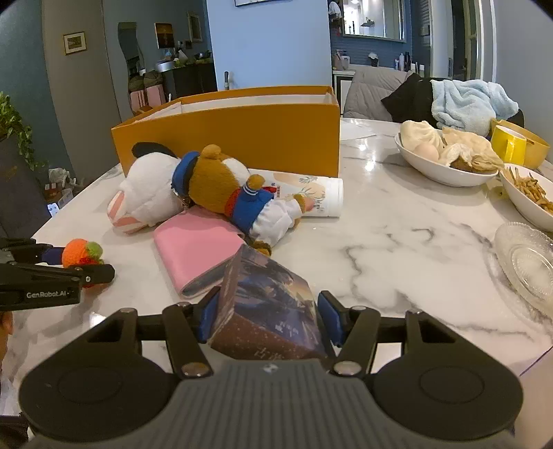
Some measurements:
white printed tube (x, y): [311, 195]
